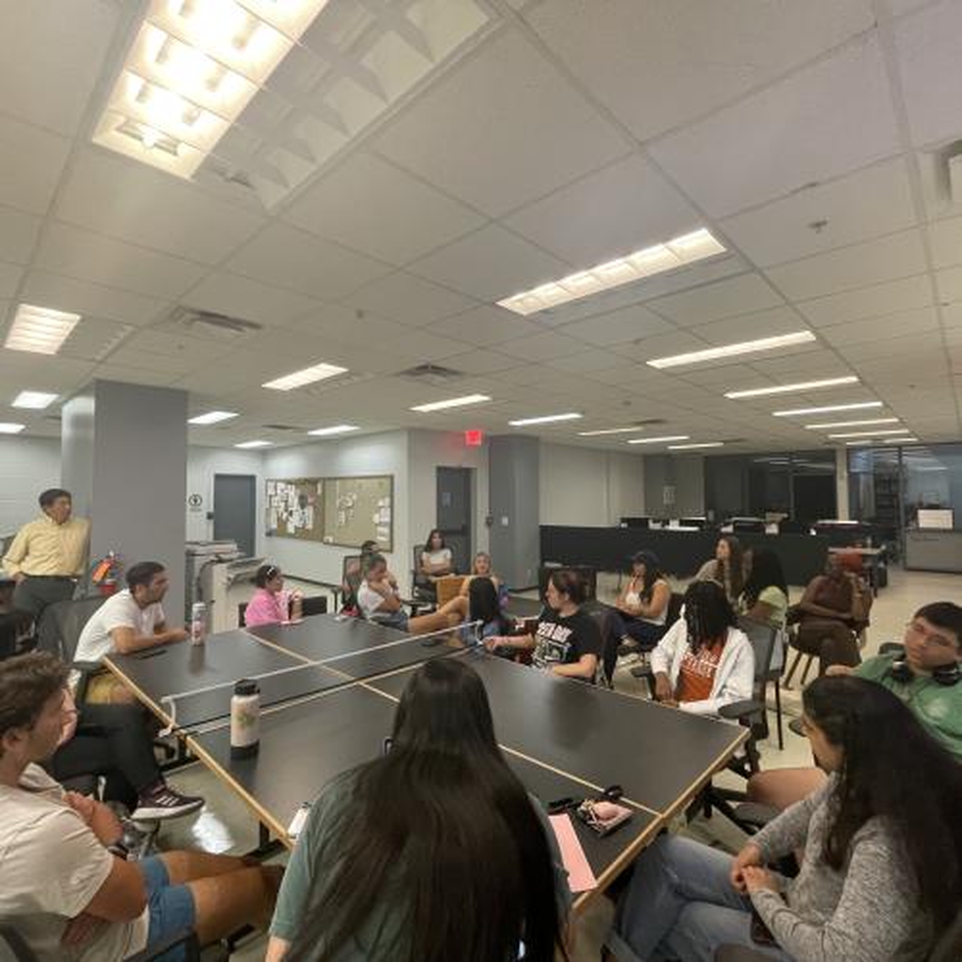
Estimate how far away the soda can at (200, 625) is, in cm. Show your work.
Edge pixels: (200, 601), (197, 644)
Real size ≈ 24.7 cm
Size in pixels = √((200 - 197)² + (644 - 601)²) = 43 px
Focal length ≈ 520 px
Depth = focal length × real size / size in pixels = 520 × 24.7 / 43 = 298.7 cm
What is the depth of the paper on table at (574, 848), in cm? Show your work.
Edge pixels: (562, 813), (585, 893)
Real size ≈ 19.5 cm
Size in pixels = √((585 - 562)² + (893 - 813)²) = 83 px
Depth = focal length × real size / size in pixels = 520 × 19.5 / 83 = 122.2 cm
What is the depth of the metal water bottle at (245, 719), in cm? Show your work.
Edge pixels: (246, 679), (244, 758)
Real size ≈ 26.0 cm
Size in pixels = √((246 - 244)² + (758 - 679)²) = 79 px
Depth = focal length × real size / size in pixels = 520 × 26.0 / 79 = 171.1 cm
